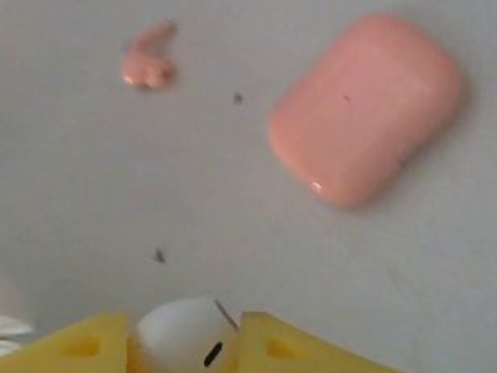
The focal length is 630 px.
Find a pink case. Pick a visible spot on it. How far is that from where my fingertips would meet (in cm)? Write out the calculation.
Where the fingertips would meet: pixel (186, 348), depth ≈ 9.4 cm
Pink case: pixel (385, 86), depth ≈ 19.0 cm
Forward = object depth − fingertip depth = 19.0 − 9.4 = 9.6 cm
Right of the fingertips ≈ 6.1 cm
Down from the fingertips ≈ -4.5 cm
Total distance = √(forward² + right² + down²) = √(9.6² + 6.1² + (-4.5)²) = 12.2 cm
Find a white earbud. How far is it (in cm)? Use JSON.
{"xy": [182, 351], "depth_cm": 7.8}
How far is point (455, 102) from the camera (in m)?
0.186
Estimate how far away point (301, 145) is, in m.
0.201
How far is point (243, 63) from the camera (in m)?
0.248
